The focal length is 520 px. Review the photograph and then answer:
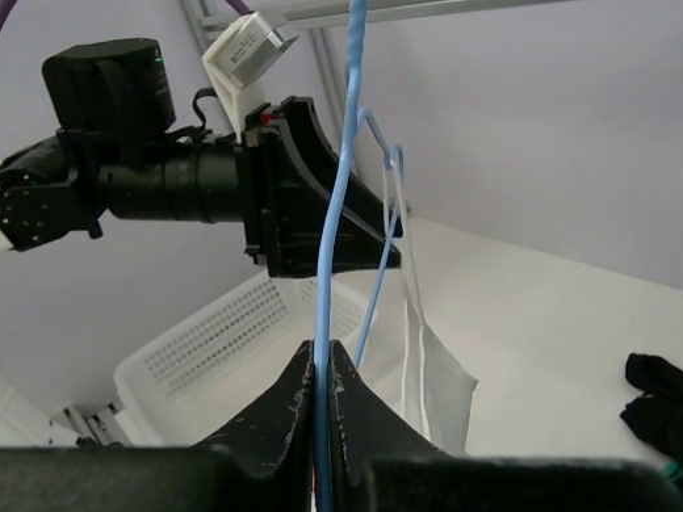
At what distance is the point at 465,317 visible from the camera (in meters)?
0.823

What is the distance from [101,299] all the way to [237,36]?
698 millimetres

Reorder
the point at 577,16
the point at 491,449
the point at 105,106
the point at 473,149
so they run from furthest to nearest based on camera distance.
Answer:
the point at 473,149 > the point at 577,16 > the point at 491,449 > the point at 105,106

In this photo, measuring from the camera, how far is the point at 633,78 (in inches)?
25.75

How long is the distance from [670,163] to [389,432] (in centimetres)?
74.3

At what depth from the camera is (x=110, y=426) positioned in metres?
0.824

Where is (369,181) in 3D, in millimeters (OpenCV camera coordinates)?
(63, -166, 1170)

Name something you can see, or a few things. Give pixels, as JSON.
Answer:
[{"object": "hanger wire", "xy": [331, 221]}]

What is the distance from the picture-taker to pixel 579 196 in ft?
2.622

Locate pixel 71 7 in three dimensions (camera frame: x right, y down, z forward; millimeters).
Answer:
(-382, -352, 730)

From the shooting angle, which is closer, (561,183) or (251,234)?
(251,234)

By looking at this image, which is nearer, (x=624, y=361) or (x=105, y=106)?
(x=105, y=106)

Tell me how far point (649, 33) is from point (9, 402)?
82.9 cm

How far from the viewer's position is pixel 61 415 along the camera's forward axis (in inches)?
34.02

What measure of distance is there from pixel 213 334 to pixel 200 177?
55.6cm

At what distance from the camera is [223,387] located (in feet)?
2.695

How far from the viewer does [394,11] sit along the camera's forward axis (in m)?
0.475

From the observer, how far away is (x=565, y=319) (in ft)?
2.516
